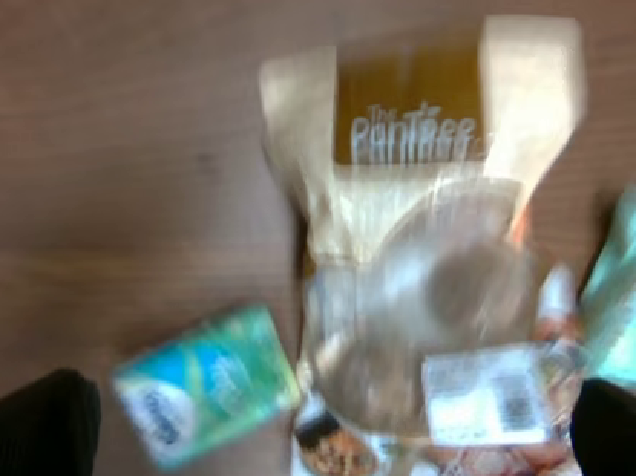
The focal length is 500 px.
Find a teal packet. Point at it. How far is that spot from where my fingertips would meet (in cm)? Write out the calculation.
Where the fingertips would meet: at (328, 401), depth ≈ 9.5 cm
Teal packet: at (209, 386), depth ≈ 22.5 cm
Forward = object depth − fingertip depth = 22.5 − 9.5 = 13.0 cm
Right of the fingertips ≈ -5.5 cm
Down from the fingertips ≈ 3.9 cm
Total distance = √(forward² + right² + down²) = √(13.0² + (-5.5)² + 3.9²) = 14.6 cm
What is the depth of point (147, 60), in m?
0.246
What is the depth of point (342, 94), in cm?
23.6
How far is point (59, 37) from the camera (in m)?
0.237
